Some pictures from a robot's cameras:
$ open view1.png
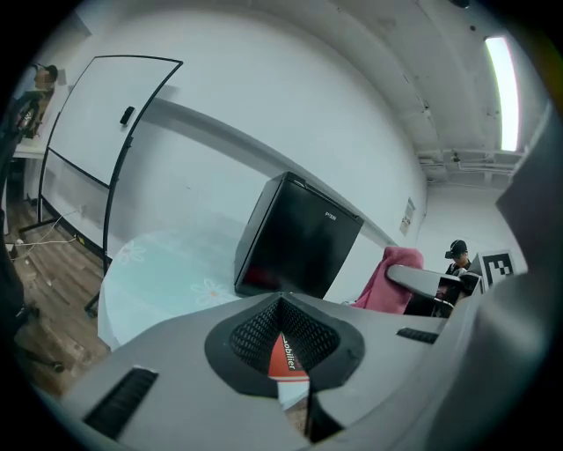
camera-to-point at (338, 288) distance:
149.2 cm.
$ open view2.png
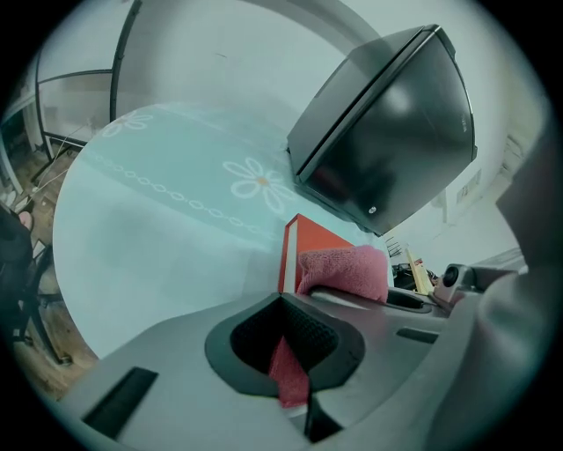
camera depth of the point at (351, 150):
20.3 cm.
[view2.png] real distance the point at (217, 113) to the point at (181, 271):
51.6 cm.
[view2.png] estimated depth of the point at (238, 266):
13.2 cm.
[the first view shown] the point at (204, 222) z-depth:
87.4 cm.
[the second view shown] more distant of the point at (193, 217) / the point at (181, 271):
The point at (193, 217).
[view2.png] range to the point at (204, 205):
15.1 cm.
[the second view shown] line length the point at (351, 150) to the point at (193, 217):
26.8 cm.
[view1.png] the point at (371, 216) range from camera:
122.1 cm.
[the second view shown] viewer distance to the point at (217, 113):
35.4 cm.
